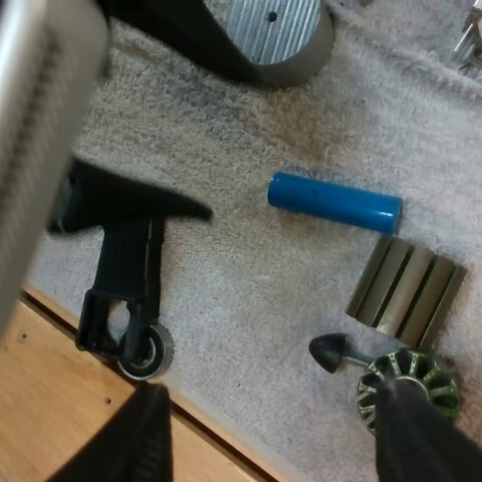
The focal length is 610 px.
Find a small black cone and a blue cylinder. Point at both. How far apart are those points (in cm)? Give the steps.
Small black cone: pixel (325, 348), depth: about 29.0 cm
Blue cylinder: pixel (368, 210), depth: about 28.8 cm
Offset across the image: about 6.9 cm
Depth offset = 29.0 - 28.8 = 0.2 cm
Distance = sqrt(offset across the image^2 + depth offset^2) = sqrt(6.9^2 + 0.2^2) = 6.9 cm
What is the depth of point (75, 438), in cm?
34.9
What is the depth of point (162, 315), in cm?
33.9
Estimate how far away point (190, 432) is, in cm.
32.3
